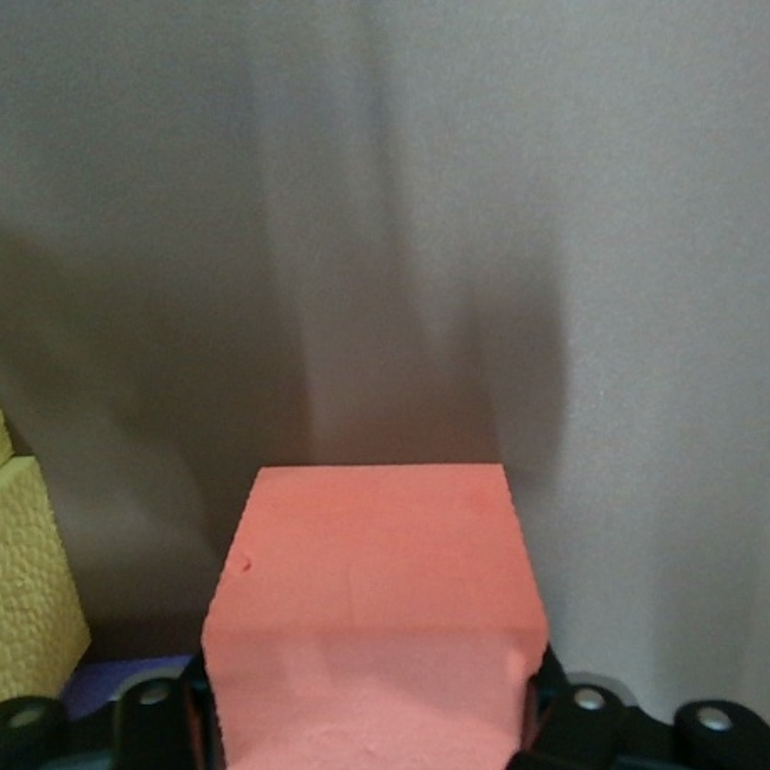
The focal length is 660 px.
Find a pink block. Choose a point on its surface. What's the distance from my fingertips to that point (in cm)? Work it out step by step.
Where the fingertips would meet: pixel (382, 658), depth ≈ 16.4 cm
Pink block: pixel (378, 632), depth ≈ 11.3 cm
Ahead = object depth - fingertip depth = 11.3 - 16.4 = -5.1 cm
Right of the fingertips ≈ 0.3 cm
Down from the fingertips ≈ -2.4 cm
Distance = √(ahead² + right² + down²) = √((-5.1)² + 0.3² + (-2.4)²) = 5.6 cm
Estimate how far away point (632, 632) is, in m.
0.190
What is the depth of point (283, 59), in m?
0.130
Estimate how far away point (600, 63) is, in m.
0.132
